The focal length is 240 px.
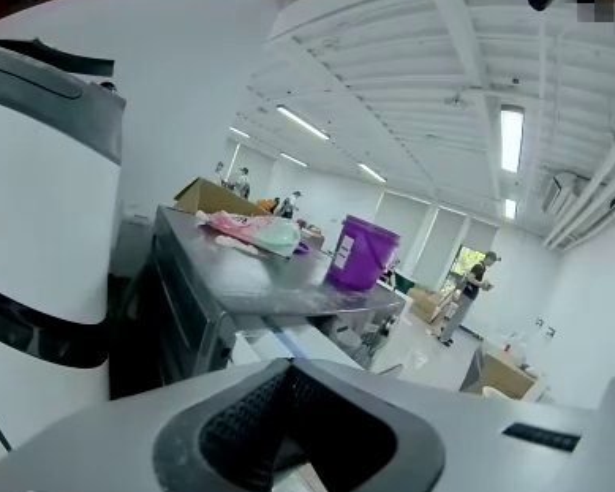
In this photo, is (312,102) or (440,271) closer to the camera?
(312,102)

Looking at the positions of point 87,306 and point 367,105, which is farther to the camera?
point 367,105

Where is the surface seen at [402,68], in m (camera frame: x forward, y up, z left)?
(1.923, 1.687, -0.939)

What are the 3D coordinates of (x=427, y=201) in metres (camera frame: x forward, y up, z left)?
(4.581, 0.885, -2.438)

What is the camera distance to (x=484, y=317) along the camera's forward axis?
4.147 meters

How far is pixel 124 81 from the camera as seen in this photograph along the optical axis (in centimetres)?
92.3

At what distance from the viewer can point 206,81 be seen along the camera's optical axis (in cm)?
126.1

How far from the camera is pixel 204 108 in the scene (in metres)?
1.341

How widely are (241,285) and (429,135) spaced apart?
11.374 ft

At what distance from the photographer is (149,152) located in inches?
47.41

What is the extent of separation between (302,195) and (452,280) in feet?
11.709

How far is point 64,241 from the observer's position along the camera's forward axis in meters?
0.219

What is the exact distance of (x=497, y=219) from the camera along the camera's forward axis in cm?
420.6

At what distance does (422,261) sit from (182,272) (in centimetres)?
509.9

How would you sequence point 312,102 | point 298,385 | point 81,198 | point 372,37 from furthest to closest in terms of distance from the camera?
1. point 312,102
2. point 372,37
3. point 81,198
4. point 298,385

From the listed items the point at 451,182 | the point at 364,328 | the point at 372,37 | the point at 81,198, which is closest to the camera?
the point at 81,198

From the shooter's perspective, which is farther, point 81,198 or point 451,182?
point 451,182

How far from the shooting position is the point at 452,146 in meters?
2.872

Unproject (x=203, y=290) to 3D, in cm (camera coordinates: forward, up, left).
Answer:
(30.1, -6.1, 14.0)

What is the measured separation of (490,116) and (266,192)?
12.983ft

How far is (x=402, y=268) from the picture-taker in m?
4.741

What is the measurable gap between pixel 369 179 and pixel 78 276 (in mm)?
4782

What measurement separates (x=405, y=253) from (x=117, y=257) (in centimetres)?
475.5
